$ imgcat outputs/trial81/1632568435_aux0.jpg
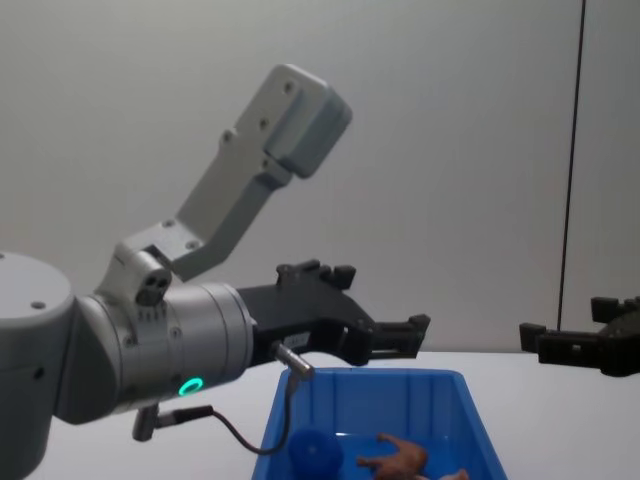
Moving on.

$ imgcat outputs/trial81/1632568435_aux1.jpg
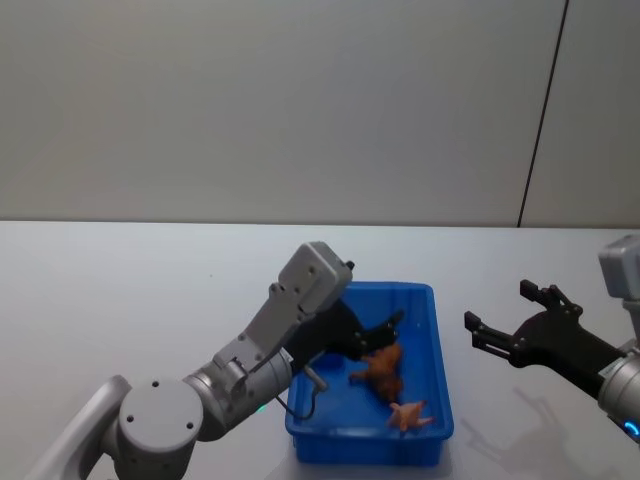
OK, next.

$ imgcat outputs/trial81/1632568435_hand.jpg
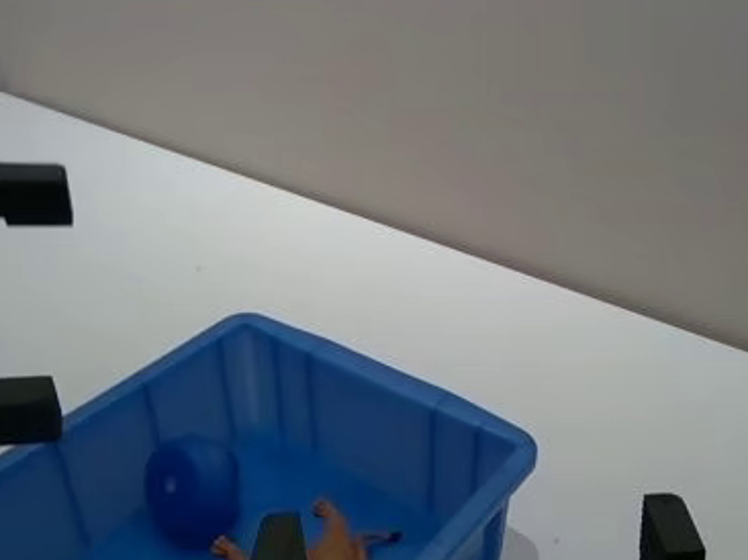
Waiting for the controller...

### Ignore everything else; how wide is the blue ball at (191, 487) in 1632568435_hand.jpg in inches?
Probably around 1.6 inches.

